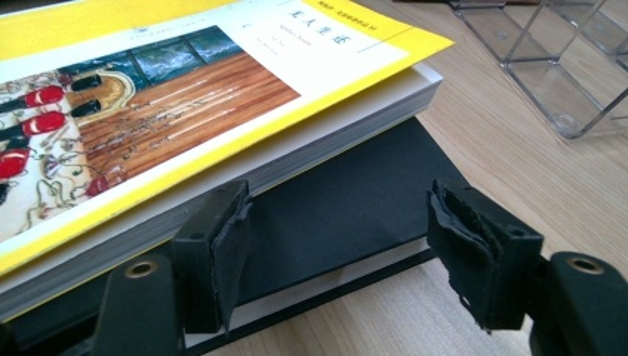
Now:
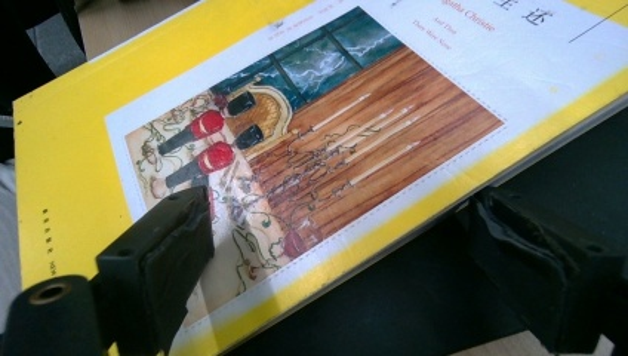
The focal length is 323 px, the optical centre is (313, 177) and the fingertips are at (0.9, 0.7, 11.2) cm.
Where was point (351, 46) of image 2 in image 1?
[202, 49]
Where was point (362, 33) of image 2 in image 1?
[213, 42]
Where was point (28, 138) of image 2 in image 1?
out of view
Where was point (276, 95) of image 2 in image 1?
[123, 79]
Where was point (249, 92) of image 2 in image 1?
[98, 75]
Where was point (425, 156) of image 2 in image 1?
[236, 117]
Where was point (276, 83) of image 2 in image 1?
[126, 71]
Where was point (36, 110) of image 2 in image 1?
out of view
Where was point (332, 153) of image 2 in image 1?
[160, 119]
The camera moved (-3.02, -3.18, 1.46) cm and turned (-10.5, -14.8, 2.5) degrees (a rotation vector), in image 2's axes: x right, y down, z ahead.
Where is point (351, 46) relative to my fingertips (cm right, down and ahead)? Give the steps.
In image 1: (202, 49)
Lens distortion: small
Corrected for the turn = (202, 49) rotated by (10.5, 14.8, -2.5) degrees = (277, -12)
Parallax in x = 277 − 351 = -74 px
Pixels from centre = 277 − 313 = -36 px
Depth = (focal length × move right − pixels from centre × move ahead) ÷ parallax = (323 × (-3.02) − (-36) × 1.46) ÷ (-74) = (-975.46 − (-52.56)) ÷ (-74) = -922.9 ÷ (-74) = 12.5 cm
Right of the camera = (x − centre x) × depth ÷ focal length = (351 − 313) × 12.5 ÷ 323 = 1.5 cm
Down from the camera = (y − centre y) × depth ÷ focal length = (46 − 177) × 12.5 ÷ 323 = -5.1 cm
From the fingertips = (right, down, depth) − fingertips = (1.5, -5.1, 12.5) − (0.9, 0.7, 11.2) = (0.6, -5.8, 1.3) cm
Between the fingers? no
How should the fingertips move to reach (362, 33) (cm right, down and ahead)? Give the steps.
In image 1: (213, 42)
Lens distortion: small
Corrected for the turn = (213, 42) rotated by (10.5, 14.8, -2.5) degrees = (287, -22)
Parallax in x = 287 − 362 = -75 px
Pixels from centre = 287 − 313 = -26 px
Depth = (focal length × move right − pixels from centre × move ahead) ÷ parallax = (323 × (-3.02) − (-26) × 1.46) ÷ (-75) = (-975.46 − (-37.96)) ÷ (-75) = -937.5 ÷ (-75) = 12.5 cm
Right of the camera = (x − centre x) × depth ÷ focal length = (362 − 313) × 12.5 ÷ 323 = 1.9 cm
Down from the camera = (y − centre y) × depth ÷ focal length = (33 − 177) × 12.5 ÷ 323 = -5.6 cm
From the fingertips = (right, down, depth) − fingertips = (1.9, -5.6, 12.5) − (0.9, 0.7, 11.2) = (1.0, -6.3, 1.3) cm
Between the fingers? no
